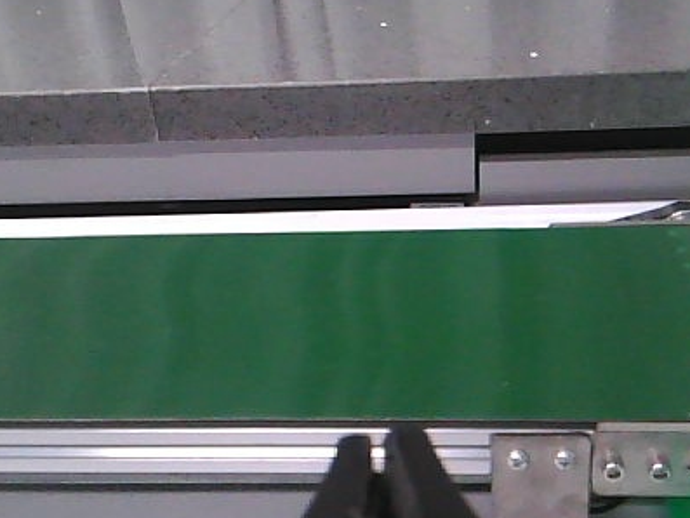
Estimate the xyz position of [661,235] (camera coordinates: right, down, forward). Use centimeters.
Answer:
(14.7, -1.1, 38.9)

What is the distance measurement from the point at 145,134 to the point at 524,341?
1.167ft

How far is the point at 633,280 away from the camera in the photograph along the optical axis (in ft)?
1.169

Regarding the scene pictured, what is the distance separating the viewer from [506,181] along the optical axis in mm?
586

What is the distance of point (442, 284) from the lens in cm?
36.9

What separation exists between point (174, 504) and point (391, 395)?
12.4cm

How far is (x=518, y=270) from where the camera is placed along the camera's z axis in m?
0.373

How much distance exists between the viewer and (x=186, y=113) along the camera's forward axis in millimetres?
580

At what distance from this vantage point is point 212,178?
611mm

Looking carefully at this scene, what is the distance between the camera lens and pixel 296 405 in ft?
0.998

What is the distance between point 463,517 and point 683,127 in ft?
1.735

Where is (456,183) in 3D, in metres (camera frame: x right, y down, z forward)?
(0.077, -0.053, 0.589)

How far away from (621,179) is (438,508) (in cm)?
52.1

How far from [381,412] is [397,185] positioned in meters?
0.319

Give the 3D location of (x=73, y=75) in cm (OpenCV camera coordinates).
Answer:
(-19.1, -12.9, 61.5)

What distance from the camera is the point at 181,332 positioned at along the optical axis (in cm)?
35.5

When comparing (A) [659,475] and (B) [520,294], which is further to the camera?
(B) [520,294]

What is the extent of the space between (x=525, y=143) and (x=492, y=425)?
33.9 centimetres

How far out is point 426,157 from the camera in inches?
22.92

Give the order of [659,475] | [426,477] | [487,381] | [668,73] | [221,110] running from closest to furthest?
[426,477] < [659,475] < [487,381] < [668,73] < [221,110]

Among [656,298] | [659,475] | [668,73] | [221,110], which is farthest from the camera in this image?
[221,110]

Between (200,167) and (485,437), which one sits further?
(200,167)

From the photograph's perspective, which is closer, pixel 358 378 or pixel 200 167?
pixel 358 378
